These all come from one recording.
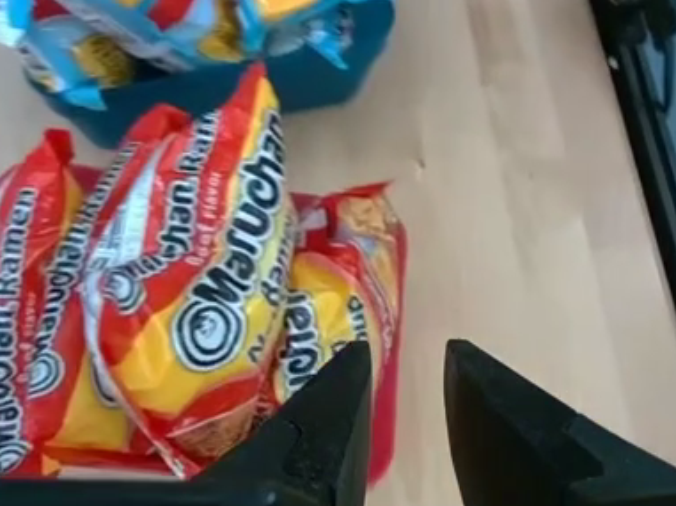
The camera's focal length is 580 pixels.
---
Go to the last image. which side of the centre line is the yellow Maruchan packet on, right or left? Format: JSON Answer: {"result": "left"}
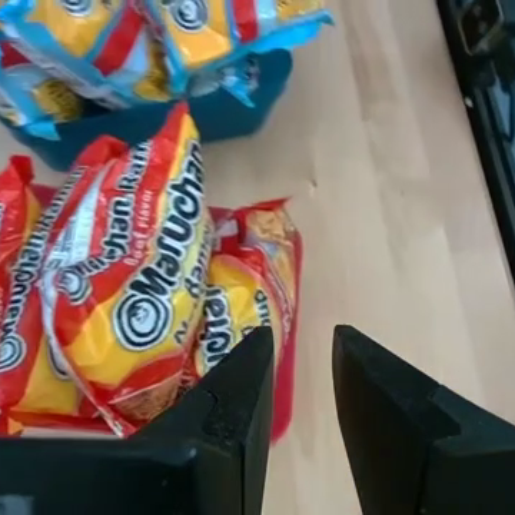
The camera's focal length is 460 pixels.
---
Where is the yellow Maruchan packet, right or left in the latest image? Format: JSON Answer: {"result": "left"}
